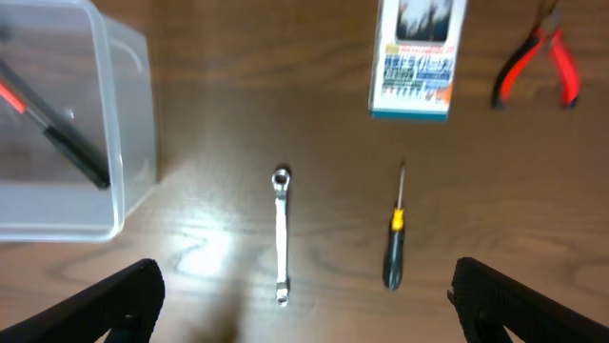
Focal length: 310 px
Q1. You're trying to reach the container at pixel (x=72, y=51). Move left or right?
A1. left

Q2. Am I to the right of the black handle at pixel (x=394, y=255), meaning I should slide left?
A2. no

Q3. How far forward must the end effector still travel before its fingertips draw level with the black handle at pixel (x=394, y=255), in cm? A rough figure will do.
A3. 21 cm

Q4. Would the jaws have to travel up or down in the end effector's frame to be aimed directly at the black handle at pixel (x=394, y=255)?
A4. down

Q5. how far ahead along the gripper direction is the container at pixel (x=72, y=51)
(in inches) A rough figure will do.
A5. 10 in

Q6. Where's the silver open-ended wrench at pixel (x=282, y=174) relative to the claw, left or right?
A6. left

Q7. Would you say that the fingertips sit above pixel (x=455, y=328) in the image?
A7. yes

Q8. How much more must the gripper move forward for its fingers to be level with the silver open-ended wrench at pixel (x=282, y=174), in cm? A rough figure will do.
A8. 23 cm

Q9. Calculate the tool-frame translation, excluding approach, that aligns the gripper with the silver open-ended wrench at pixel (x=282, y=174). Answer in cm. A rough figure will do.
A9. left: 2 cm; down: 7 cm

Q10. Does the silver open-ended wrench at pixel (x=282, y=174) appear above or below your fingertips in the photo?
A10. above

